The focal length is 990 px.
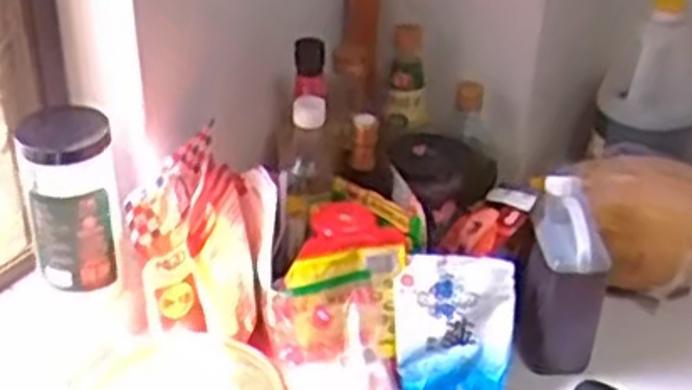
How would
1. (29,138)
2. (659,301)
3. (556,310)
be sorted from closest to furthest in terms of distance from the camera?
(29,138)
(556,310)
(659,301)

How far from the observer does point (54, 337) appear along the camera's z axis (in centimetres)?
97.7

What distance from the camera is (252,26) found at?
3.633 ft

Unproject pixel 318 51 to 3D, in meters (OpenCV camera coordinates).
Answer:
(-0.028, -0.145, 1.009)

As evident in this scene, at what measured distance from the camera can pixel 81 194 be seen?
3.066 ft

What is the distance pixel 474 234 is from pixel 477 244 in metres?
0.030

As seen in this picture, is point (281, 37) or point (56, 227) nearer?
point (56, 227)

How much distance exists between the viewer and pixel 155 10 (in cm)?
114.0

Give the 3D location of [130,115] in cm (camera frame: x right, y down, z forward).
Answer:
(-20.3, -7.5, 93.6)

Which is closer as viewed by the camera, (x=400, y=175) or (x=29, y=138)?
(x=29, y=138)

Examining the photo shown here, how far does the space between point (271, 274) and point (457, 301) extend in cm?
18.2

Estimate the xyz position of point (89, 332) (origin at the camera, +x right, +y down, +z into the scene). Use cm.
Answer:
(-25.3, 13.5, 97.4)

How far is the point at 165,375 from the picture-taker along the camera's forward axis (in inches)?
35.73

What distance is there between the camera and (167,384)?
907mm

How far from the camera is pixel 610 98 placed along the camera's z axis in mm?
1164

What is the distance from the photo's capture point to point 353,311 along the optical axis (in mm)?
952

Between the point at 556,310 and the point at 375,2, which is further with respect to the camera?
the point at 375,2

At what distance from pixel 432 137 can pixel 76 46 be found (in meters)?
0.373

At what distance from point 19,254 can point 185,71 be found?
12.88 inches

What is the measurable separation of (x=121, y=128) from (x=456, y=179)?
35.2 cm

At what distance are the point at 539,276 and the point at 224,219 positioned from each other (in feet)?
1.012

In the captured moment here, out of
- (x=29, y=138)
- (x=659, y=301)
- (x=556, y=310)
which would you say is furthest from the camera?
(x=659, y=301)

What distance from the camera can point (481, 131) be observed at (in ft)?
3.620
